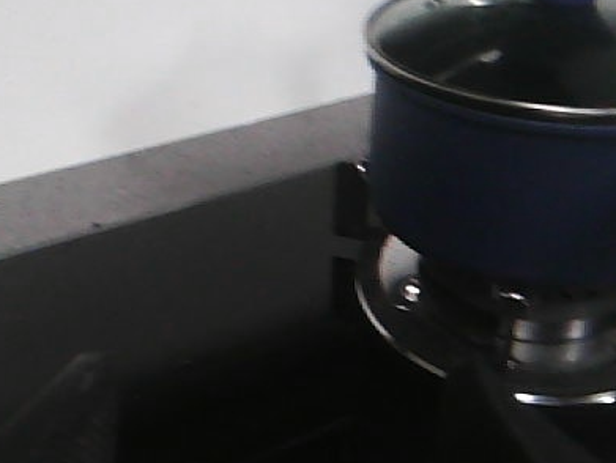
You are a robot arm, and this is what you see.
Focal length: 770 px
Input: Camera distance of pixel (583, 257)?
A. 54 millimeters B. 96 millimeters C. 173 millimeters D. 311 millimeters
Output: D. 311 millimeters
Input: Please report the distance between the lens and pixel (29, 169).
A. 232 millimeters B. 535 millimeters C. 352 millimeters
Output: B. 535 millimeters
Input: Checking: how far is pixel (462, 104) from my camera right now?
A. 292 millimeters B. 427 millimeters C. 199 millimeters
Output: A. 292 millimeters
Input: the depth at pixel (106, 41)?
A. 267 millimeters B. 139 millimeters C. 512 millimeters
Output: C. 512 millimeters
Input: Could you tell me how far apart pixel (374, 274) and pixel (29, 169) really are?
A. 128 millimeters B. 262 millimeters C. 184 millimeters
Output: B. 262 millimeters
